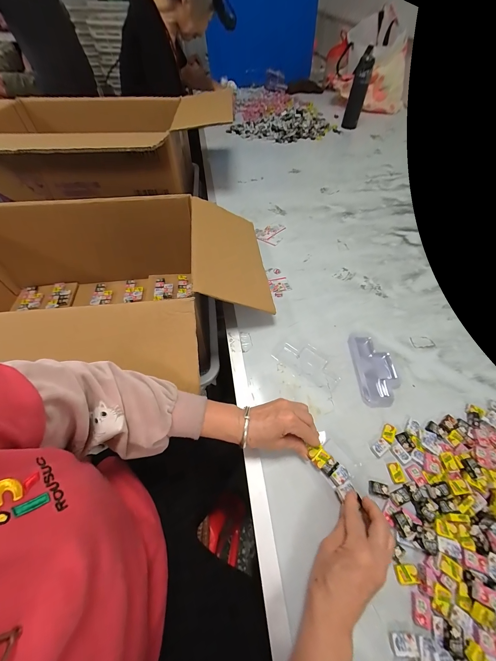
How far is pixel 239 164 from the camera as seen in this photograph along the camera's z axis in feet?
3.086

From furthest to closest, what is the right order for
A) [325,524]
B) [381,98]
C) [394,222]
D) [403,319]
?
[381,98] → [394,222] → [403,319] → [325,524]

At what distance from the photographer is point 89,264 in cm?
70.4

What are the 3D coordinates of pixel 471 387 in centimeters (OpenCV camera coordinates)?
(40.4, 10.4, 44.6)

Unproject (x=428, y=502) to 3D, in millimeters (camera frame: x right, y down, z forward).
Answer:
(247, 235, 337)

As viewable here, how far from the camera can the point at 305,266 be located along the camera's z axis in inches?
24.43

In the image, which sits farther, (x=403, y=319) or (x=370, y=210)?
(x=370, y=210)

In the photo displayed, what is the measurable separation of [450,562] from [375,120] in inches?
63.42

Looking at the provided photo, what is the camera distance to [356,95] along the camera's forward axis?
1.076m

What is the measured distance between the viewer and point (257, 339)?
0.498 meters

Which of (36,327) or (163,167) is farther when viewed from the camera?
(163,167)

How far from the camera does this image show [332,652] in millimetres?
235

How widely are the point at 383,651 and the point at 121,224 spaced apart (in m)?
0.849

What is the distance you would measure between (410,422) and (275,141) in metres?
1.172

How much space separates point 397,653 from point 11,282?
105.0 centimetres

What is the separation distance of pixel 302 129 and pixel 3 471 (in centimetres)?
142.0

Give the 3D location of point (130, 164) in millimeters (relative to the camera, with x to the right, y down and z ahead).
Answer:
(-317, -450, 665)

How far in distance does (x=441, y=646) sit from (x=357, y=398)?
0.279m

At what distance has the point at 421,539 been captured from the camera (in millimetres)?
314

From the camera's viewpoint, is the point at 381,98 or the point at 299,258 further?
the point at 381,98

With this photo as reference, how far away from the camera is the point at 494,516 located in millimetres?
318

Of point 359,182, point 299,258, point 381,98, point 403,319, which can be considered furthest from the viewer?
point 381,98

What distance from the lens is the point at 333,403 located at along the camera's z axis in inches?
16.81
